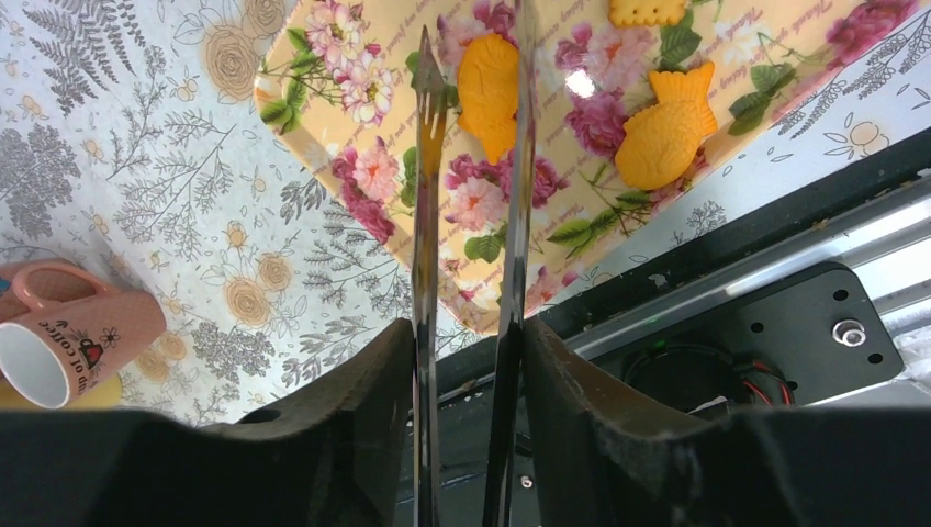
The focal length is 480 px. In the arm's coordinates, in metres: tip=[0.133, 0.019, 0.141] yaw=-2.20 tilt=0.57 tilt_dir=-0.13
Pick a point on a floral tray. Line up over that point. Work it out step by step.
Floral tray: at (329, 99)
Spot straight below the gripper: (539, 215)
Offset right in the picture ≈ -0.128 m
Offset up in the picture ≈ 0.062 m
Picture right, in the arm's axes = (cos(yaw), sin(yaw)) = (cos(-2.20), sin(-2.20)) = (-0.589, -0.808)
Picture up, in the arm's axes = (-sin(yaw), cos(yaw)) = (0.808, -0.589)
Move = offset right × picture right + offset up × picture up = -0.128 × (-0.589, -0.808) + 0.062 × (0.808, -0.589) = (0.125, 0.067) m
New position = tip + move = (0.133, 0.019) + (0.125, 0.067) = (0.258, 0.086) m
Distance to move = √(0.125² + 0.067²) = 0.142 m
Lined up before the move (within 0.02 m)? 0.142 ≥ 0.02, so no
